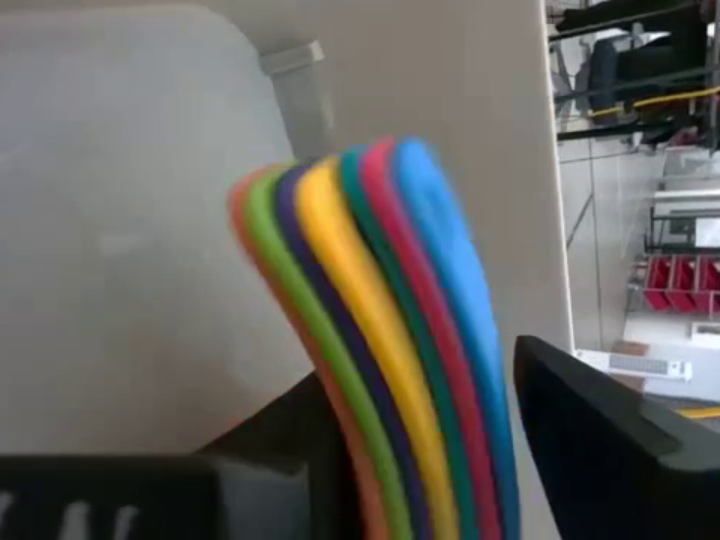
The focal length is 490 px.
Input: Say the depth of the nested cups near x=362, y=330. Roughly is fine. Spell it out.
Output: Seven centimetres.
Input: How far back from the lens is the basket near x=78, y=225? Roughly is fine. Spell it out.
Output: Ten centimetres.
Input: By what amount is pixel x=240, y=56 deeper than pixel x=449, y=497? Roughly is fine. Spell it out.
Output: Five centimetres.
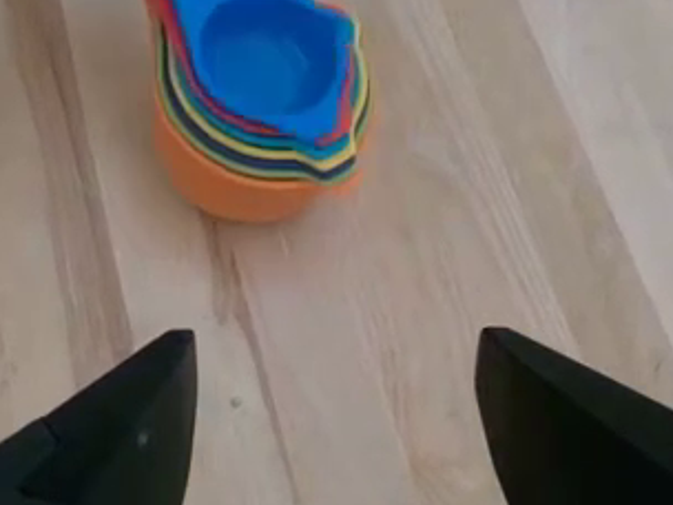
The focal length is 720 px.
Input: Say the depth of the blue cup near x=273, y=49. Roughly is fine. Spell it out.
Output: Twenty-five centimetres.
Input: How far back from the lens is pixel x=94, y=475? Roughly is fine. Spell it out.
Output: Six centimetres.
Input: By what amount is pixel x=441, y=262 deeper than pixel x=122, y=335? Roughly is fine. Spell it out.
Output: Five centimetres.
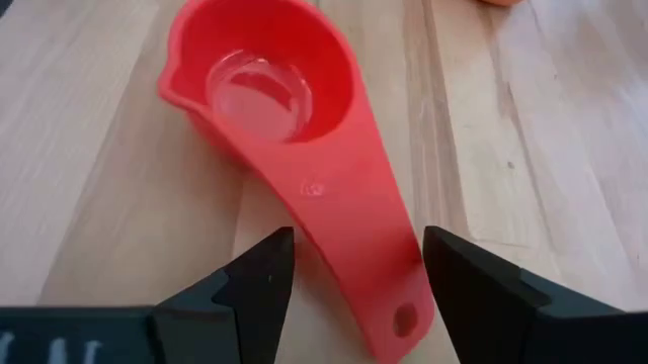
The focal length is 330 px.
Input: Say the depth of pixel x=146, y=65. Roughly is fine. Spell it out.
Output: Twelve centimetres.
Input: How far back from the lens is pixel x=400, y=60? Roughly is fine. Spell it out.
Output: Seventeen centimetres.
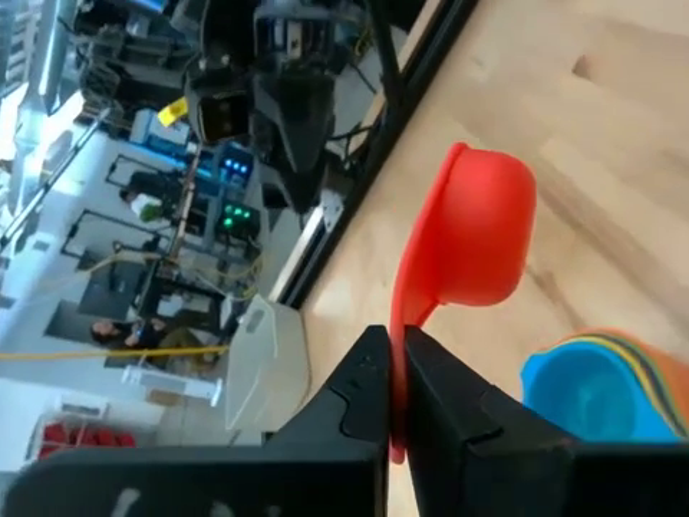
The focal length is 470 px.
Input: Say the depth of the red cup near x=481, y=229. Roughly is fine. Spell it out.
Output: Twelve centimetres.
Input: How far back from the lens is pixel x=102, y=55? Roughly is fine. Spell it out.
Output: Fifty-three centimetres.
